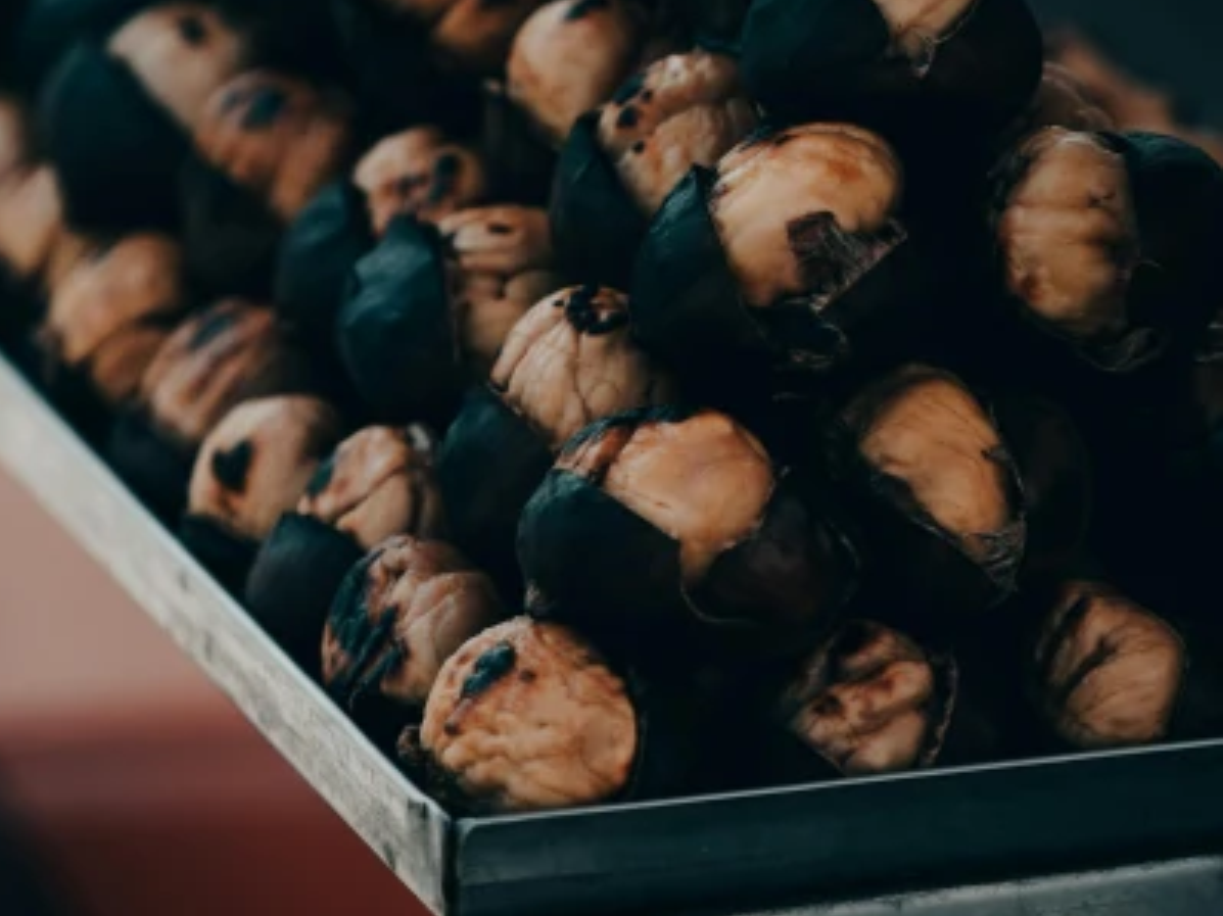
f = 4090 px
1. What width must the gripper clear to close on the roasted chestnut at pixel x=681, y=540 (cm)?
3.4 centimeters, roughly.
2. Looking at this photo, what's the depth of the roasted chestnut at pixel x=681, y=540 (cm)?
Close to 41.3 centimeters.
